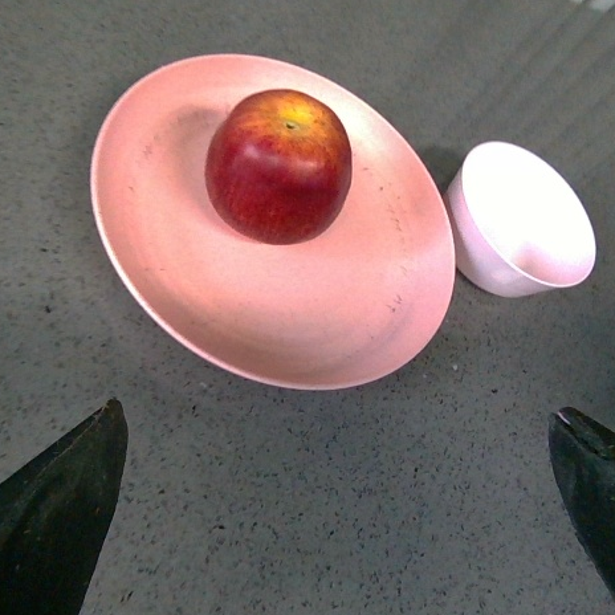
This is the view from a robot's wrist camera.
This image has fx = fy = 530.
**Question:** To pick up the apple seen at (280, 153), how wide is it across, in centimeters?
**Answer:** About 7.7 centimeters

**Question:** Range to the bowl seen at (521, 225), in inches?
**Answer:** About 16.2 inches

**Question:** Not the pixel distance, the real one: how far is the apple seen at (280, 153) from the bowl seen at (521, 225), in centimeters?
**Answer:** About 24.0 centimeters

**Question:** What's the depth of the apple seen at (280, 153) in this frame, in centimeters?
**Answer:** About 26.0 centimeters

